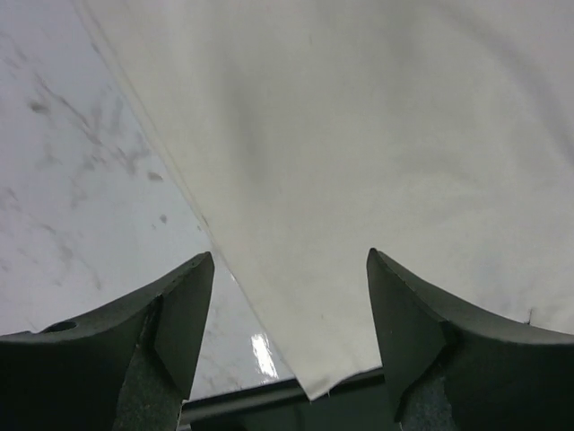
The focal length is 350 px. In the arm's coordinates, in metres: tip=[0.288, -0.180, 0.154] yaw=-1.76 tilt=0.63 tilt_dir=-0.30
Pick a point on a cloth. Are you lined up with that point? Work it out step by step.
Cloth: at (327, 130)
Going straight down, the gripper lands at: (276, 199)
Offset right in the image ≈ 0.039 m
Offset up in the image ≈ 0.052 m
Image right, in the arm's axes = (cos(yaw), sin(yaw)) = (cos(-1.76), sin(-1.76)) = (-0.188, -0.982)
Image up, in the arm's axes = (-sin(yaw), cos(yaw)) = (0.982, -0.188)
Move = offset right * image right + offset up * image up = 0.039 * (-0.188, -0.982) + 0.052 * (0.982, -0.188) = (0.044, -0.048) m
New position = tip + move = (0.288, -0.180) + (0.044, -0.048) = (0.332, -0.228) m
Length of the move = sqrt(0.044^2 + (-0.048)^2) = 0.065 m
Lined up (within 0.02 m)? 0.065 >= 0.02, so no
